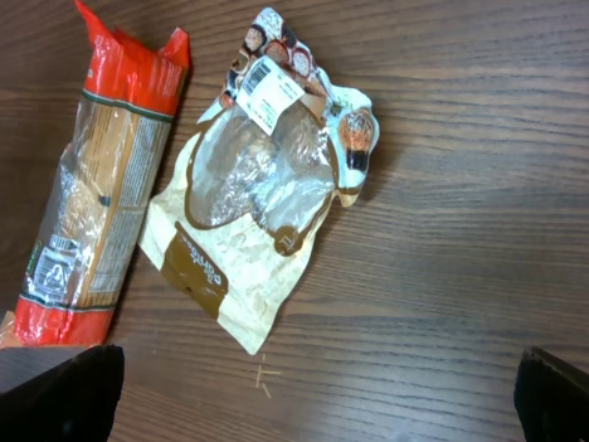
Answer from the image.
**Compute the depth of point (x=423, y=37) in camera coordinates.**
~26.2 cm

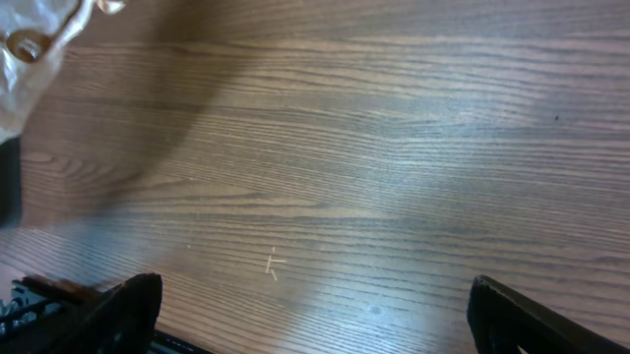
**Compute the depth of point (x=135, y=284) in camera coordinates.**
~8.4 cm

